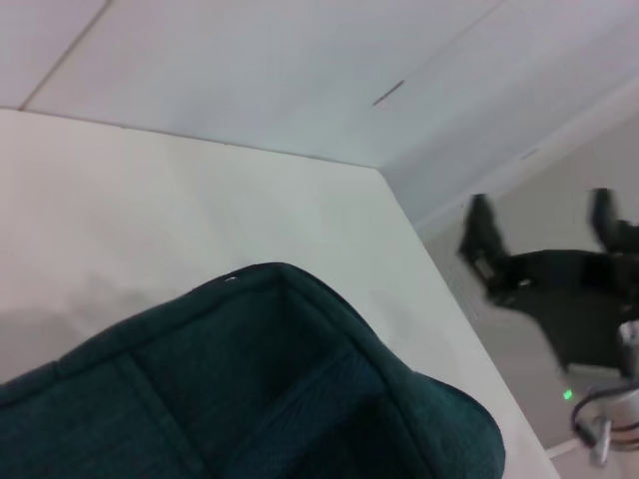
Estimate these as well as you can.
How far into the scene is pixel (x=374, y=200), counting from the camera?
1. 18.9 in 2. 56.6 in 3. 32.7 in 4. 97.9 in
3
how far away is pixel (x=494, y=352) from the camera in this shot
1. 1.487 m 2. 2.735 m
1
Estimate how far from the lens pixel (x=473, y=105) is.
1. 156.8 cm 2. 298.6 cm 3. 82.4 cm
3
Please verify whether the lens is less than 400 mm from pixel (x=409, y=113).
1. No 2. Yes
1
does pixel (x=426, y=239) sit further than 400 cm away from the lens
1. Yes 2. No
2
